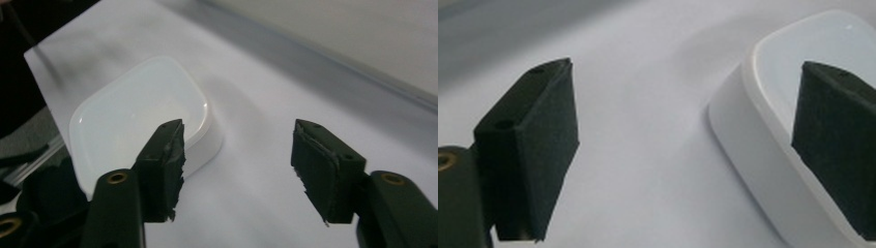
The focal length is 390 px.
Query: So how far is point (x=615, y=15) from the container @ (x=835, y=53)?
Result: Around 0.139 metres, point to point.
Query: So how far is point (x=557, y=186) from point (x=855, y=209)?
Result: Around 0.069 metres, point to point.
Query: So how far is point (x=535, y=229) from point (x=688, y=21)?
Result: Around 0.221 metres, point to point.
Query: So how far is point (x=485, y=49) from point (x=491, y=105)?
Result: Around 0.035 metres, point to point.
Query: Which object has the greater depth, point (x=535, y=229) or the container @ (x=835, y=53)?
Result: My answer is the container @ (x=835, y=53).
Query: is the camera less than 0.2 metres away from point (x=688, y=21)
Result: No.
